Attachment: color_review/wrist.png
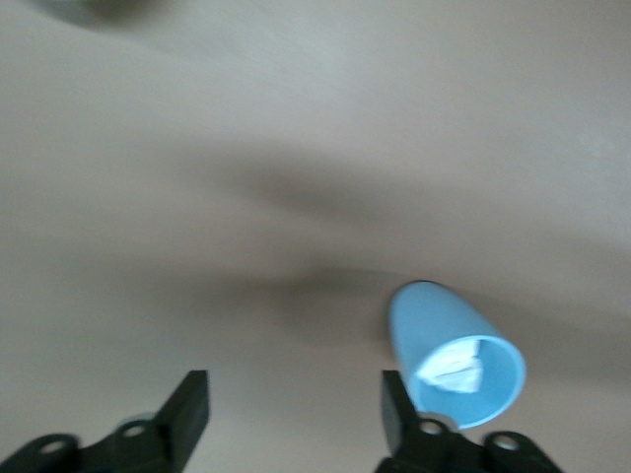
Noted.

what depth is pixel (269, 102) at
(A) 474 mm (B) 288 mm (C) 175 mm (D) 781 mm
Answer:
B
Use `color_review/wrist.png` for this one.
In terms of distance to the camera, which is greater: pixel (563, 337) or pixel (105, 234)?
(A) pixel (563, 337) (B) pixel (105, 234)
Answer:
A
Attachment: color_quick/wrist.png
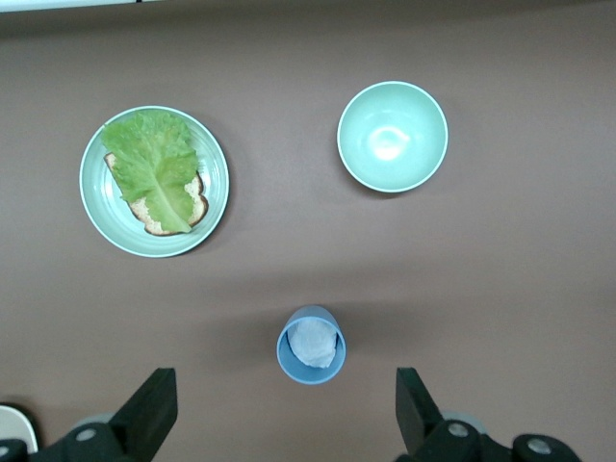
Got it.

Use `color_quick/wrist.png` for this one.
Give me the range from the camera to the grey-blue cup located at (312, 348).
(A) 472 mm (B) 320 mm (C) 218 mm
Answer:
A
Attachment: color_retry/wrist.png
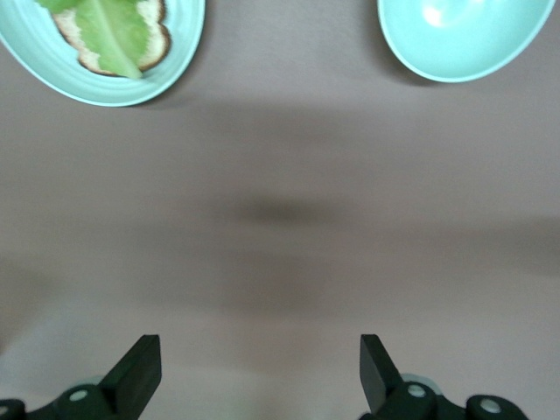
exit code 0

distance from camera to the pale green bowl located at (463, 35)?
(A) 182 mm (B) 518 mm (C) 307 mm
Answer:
C
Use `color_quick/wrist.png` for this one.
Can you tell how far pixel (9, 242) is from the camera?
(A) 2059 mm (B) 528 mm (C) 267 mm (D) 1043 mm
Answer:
B
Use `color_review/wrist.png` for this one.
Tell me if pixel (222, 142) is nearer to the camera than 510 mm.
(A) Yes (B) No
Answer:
A
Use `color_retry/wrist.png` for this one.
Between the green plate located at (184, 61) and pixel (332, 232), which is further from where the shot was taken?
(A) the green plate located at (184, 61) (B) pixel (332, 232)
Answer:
B
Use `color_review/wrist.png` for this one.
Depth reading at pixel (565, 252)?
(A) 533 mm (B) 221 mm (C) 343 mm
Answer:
C
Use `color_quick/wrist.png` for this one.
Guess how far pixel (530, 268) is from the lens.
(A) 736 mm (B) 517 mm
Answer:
B
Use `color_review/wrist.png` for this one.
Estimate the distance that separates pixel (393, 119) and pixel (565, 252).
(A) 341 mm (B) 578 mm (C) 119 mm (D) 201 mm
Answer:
D
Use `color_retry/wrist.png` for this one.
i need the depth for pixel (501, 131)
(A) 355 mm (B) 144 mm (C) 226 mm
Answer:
A
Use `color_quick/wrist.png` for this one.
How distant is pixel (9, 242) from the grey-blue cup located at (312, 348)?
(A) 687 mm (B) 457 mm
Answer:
B
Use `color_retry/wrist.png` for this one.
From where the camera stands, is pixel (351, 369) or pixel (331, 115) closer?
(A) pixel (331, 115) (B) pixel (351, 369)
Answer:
A
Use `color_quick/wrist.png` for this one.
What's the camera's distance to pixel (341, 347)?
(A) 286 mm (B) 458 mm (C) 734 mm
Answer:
B
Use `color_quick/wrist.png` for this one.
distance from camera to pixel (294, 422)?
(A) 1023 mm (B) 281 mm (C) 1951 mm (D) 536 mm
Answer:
D
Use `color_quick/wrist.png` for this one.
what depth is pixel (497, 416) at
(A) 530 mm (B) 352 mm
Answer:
A
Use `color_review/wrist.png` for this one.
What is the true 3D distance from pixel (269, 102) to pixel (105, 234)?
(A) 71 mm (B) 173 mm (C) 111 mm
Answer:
B
